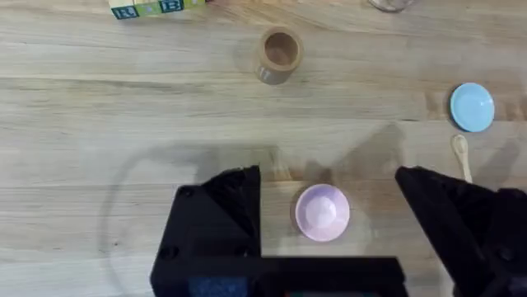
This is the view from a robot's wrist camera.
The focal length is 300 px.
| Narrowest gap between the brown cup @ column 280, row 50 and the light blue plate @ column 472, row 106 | 26.1 cm |
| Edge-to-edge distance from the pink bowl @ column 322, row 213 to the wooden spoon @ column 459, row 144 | 20.0 cm |
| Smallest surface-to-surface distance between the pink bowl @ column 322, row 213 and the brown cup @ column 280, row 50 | 15.0 cm |
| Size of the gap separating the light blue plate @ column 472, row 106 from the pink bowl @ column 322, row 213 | 22.1 cm |
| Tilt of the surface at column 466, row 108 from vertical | 89 deg |
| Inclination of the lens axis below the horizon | 79 deg |
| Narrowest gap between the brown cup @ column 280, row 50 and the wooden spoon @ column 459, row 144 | 28.3 cm |
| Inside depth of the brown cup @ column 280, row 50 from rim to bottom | 4.4 cm |
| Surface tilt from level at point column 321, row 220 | 2 deg |
